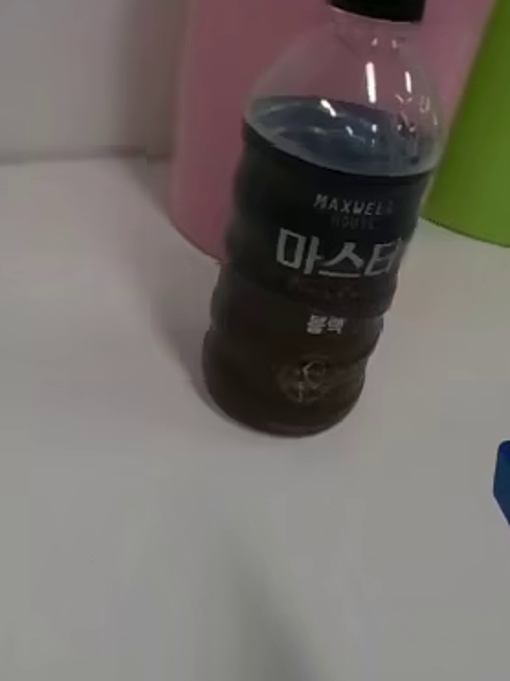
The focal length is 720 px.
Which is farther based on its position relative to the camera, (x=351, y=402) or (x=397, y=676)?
(x=351, y=402)

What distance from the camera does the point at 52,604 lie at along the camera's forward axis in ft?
0.722

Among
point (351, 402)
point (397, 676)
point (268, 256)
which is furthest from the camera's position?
point (351, 402)

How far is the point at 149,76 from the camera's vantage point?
17.34 inches

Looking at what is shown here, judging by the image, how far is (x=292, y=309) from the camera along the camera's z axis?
255mm

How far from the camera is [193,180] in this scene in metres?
0.377

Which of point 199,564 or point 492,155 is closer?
point 199,564

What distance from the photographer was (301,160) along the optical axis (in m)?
0.223

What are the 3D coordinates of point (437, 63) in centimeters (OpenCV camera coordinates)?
(8.4, -12.7, 32.1)

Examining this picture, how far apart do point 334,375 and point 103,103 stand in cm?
26.1

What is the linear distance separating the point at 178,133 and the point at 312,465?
0.198 meters

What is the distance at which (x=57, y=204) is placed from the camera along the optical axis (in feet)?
1.349

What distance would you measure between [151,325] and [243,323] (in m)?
0.082

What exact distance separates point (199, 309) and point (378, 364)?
9.0 cm

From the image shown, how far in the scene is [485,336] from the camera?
0.373 meters

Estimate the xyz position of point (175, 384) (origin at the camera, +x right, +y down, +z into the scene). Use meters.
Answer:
(-0.034, 0.018, 0.308)

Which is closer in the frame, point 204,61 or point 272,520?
point 272,520

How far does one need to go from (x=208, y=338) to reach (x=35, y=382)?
0.073 metres

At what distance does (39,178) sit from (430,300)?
9.59 inches

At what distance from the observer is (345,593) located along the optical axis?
23.9 cm

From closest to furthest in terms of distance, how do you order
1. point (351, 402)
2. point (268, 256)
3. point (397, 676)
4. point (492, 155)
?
point (397, 676)
point (268, 256)
point (351, 402)
point (492, 155)

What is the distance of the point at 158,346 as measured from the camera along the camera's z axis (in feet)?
1.073

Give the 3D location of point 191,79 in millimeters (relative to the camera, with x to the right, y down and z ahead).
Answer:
(-32, -132, 353)
